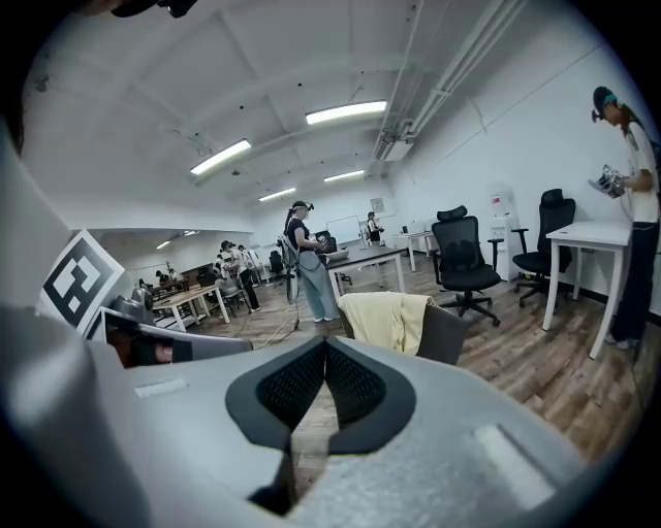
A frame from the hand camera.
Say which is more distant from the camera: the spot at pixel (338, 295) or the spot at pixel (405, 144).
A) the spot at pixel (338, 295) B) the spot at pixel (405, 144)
B
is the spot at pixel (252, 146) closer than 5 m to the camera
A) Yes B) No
A
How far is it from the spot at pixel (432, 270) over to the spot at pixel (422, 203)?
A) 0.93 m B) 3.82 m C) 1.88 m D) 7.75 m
C
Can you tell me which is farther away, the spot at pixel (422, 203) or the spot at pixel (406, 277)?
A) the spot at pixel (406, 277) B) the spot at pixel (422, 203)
B
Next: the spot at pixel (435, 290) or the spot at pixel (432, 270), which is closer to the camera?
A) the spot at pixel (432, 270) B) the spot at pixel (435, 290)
B
